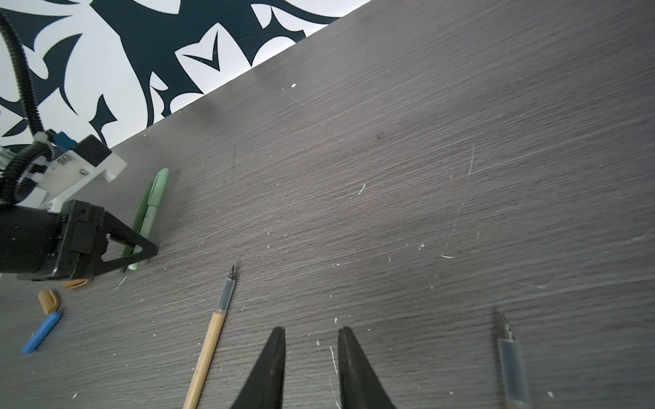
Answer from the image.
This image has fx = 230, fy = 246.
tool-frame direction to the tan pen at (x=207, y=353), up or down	Down
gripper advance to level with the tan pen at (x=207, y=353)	69 millimeters
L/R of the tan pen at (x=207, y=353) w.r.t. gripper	Left
